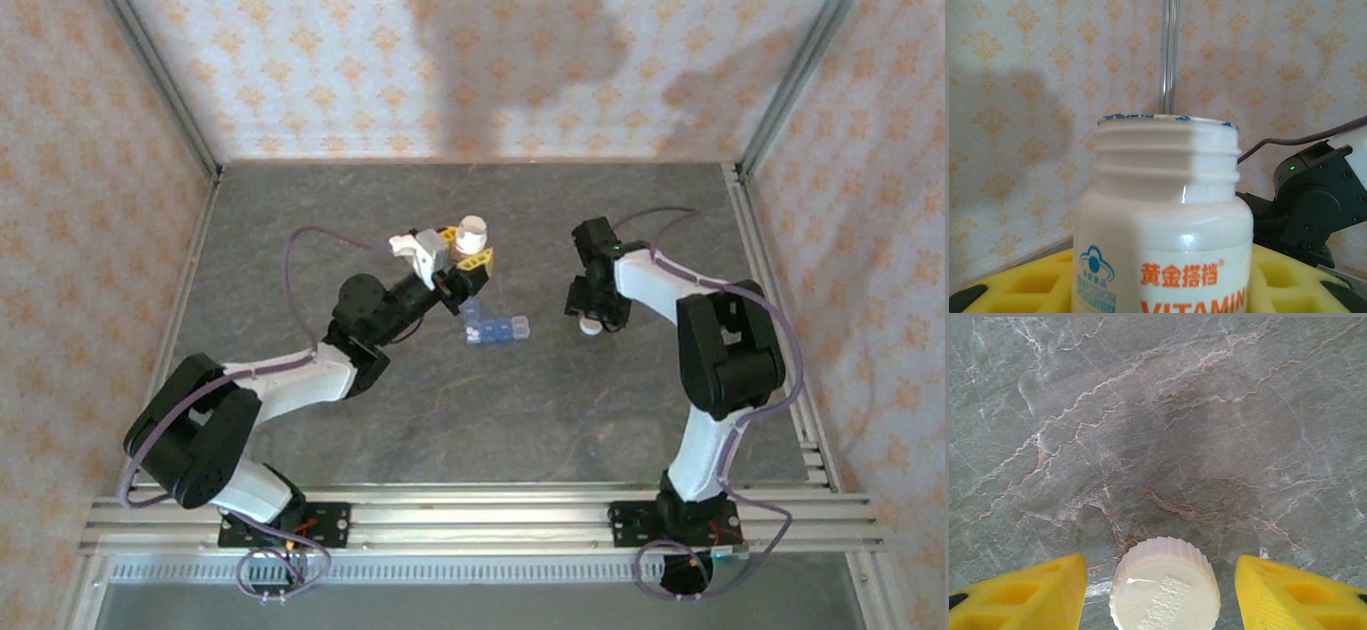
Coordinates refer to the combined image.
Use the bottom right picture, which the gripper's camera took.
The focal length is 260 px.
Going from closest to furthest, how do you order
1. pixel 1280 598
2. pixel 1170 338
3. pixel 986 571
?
pixel 1280 598, pixel 1170 338, pixel 986 571

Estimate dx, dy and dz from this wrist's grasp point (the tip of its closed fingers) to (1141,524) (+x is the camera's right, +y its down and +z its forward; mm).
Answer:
(-8, -14, 9)

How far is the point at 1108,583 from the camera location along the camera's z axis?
108 mm

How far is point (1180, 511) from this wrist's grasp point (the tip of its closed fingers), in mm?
22

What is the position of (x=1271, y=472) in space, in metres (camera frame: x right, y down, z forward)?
(0.042, 0.000, 0.097)

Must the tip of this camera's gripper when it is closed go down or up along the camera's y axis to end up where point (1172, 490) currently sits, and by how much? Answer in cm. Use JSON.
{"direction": "up", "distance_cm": 2.8}

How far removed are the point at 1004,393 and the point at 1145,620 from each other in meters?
0.099

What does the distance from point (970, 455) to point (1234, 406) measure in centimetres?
10.3

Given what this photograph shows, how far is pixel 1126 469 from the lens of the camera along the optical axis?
98 mm

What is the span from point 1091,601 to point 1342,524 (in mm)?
109

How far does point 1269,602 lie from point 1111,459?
0.069 meters

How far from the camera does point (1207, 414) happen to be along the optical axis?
0.094 metres

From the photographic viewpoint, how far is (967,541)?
106mm

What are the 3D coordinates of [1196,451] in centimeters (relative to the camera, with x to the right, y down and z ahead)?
(1.4, -0.7, 9.6)

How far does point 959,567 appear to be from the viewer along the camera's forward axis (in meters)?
0.109

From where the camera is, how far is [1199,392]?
9.2 cm

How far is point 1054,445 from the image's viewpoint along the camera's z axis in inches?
3.83

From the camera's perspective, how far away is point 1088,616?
0.112m

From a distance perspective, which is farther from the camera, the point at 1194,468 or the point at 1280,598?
the point at 1194,468

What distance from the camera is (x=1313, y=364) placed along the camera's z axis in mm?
89

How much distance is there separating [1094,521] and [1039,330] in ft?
0.240

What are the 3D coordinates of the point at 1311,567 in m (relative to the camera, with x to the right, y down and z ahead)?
(0.062, 0.040, 0.104)

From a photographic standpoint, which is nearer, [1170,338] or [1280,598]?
[1280,598]

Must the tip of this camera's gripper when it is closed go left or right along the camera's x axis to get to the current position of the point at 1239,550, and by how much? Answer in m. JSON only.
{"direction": "right", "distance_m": 0.032}

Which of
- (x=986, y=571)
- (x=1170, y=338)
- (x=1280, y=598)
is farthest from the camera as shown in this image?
(x=986, y=571)

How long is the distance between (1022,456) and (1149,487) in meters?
0.051

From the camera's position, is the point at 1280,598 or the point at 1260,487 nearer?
the point at 1280,598
